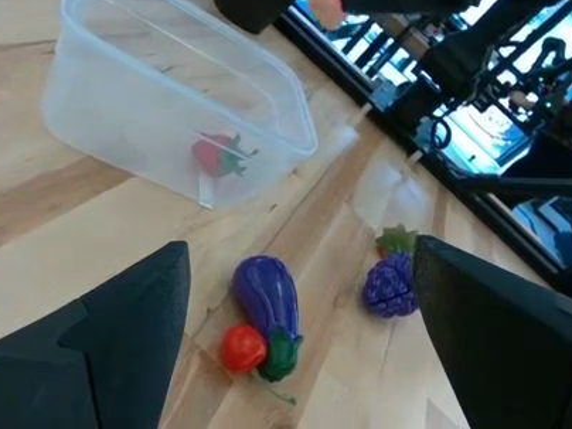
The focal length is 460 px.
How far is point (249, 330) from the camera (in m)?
0.256
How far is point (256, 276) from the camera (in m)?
0.282
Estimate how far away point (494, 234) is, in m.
0.736
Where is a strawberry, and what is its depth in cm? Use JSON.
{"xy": [215, 150], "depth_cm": 28.3}
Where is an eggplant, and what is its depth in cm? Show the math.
Position in the image: (262, 279)
Edges: (253, 256), (290, 371)
Size in pixels = sqrt((290 - 253)^2 + (371 - 256)^2) = 121 px
Physical size ≈ 7.1 cm
Depth = focal length * physical size / size in pixels = 460 * 7.1 / 121 = 27.0 cm
